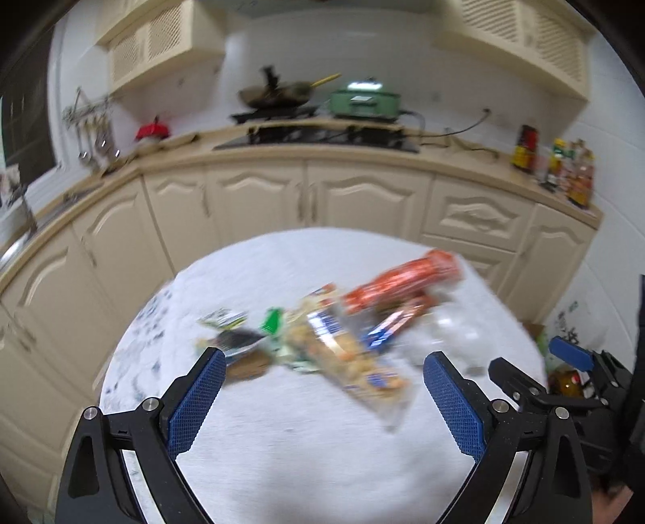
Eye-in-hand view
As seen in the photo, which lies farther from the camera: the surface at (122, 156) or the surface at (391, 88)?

The surface at (122, 156)

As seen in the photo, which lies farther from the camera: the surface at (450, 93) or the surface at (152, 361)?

The surface at (450, 93)

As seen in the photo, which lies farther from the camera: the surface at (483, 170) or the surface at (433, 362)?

The surface at (483, 170)

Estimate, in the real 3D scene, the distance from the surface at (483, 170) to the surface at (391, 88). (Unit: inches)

25.5 in

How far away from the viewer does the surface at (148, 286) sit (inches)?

43.4 in

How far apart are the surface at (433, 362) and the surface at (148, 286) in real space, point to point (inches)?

54.6 in

